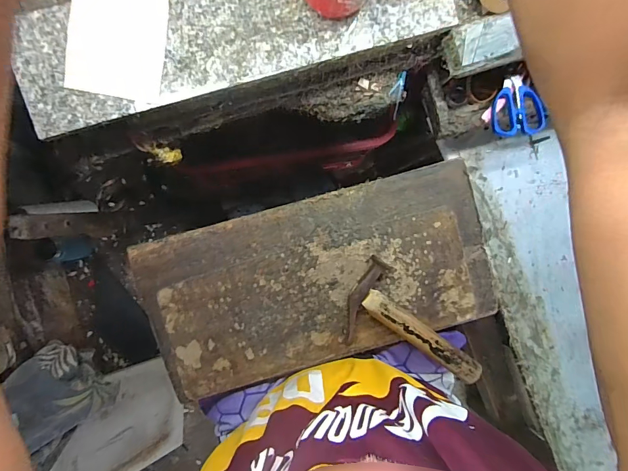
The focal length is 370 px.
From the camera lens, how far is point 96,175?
109.5cm

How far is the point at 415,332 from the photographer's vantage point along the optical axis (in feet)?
1.743

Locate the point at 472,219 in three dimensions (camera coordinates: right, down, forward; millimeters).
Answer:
(245, -24, 568)

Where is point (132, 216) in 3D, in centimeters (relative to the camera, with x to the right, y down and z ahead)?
(-53.2, -5.6, 109.1)

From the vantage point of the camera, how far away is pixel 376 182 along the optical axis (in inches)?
21.62

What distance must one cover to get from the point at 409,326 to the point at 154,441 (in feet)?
2.915

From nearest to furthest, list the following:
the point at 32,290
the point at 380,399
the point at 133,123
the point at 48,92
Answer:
the point at 380,399 < the point at 48,92 < the point at 133,123 < the point at 32,290

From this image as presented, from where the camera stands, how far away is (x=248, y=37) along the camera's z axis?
0.484 metres

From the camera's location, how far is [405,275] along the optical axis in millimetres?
561

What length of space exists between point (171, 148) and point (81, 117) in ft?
0.447

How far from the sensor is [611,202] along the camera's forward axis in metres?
0.178

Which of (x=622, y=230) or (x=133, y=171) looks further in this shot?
(x=133, y=171)

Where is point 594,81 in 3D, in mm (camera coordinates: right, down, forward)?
(139, -76, 183)

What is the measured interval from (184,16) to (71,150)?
765 millimetres

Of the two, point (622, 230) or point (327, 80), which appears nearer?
point (622, 230)

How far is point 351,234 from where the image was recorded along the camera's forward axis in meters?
0.552

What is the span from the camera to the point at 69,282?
3.531 feet

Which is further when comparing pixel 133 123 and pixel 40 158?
pixel 40 158

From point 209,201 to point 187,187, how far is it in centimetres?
17.6

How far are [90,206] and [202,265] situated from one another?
70.8 centimetres

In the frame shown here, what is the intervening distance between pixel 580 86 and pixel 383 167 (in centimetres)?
97.5

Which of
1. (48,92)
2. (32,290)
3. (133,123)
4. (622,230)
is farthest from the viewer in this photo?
(32,290)

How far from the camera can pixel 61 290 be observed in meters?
1.049
